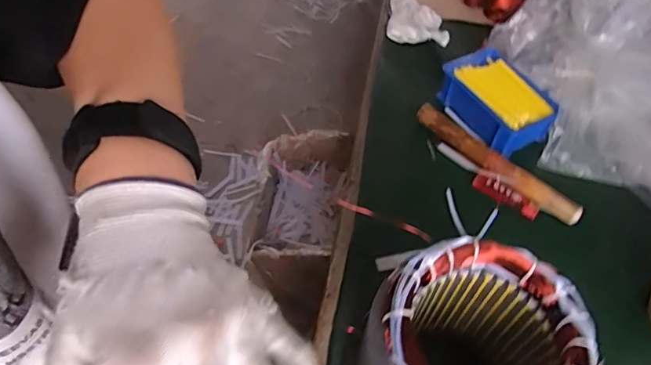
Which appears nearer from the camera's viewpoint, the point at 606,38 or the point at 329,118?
the point at 606,38

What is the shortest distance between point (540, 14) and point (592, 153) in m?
0.202

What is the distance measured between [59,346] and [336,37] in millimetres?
2033

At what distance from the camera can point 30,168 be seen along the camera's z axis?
0.847 feet

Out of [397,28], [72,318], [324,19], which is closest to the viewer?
[72,318]

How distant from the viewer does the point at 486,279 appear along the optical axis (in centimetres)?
37.8

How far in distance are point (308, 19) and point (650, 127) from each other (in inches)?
69.47

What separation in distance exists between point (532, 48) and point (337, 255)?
0.448 m

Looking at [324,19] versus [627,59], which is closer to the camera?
[627,59]

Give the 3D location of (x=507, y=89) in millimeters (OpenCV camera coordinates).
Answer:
(250, -126, 666)

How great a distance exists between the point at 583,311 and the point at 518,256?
5.5 centimetres

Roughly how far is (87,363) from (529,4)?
699mm

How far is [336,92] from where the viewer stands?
1846 mm

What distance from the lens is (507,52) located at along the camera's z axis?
708mm

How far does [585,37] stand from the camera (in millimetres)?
632

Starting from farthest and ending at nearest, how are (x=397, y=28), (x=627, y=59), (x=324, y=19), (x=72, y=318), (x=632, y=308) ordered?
(x=324, y=19)
(x=397, y=28)
(x=627, y=59)
(x=632, y=308)
(x=72, y=318)

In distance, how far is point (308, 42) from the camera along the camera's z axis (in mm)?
2099

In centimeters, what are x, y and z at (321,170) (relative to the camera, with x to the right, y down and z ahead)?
(-1.0, -3.4, 140.5)

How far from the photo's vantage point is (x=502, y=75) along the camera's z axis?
0.681m

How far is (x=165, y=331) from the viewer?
178mm

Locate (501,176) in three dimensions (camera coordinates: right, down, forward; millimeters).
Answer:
(223, -7, 612)

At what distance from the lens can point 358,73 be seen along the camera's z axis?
1.834 m
